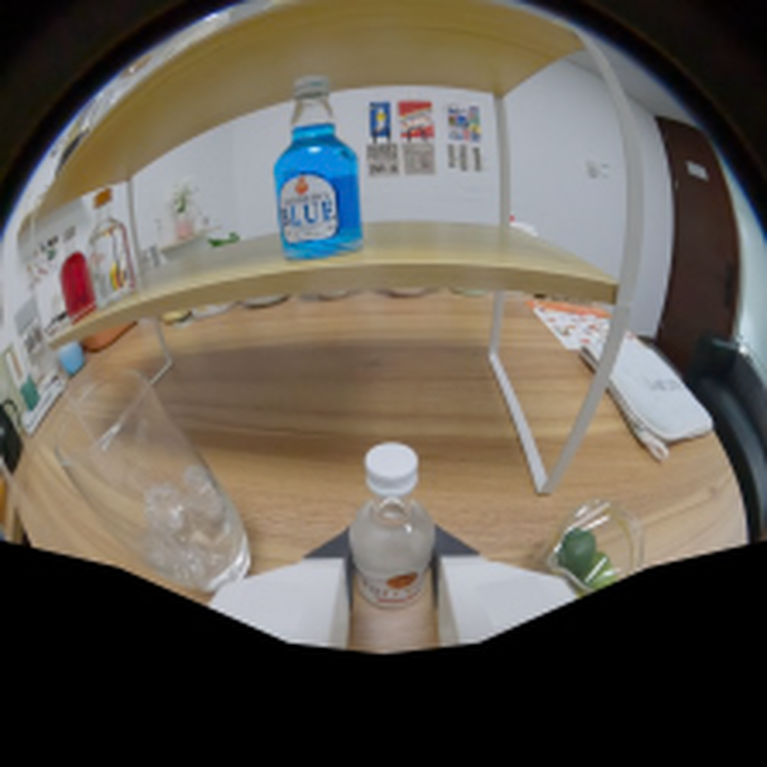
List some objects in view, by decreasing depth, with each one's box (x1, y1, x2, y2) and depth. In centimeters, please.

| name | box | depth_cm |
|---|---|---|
| potted plant | [171, 178, 195, 240] | 93.6 |
| wooden shelf | [51, 223, 616, 346] | 11.9 |
| green lime | [558, 527, 596, 579] | 10.9 |
| blue liquid bottle | [274, 75, 363, 260] | 10.8 |
| green lime | [582, 551, 616, 589] | 9.6 |

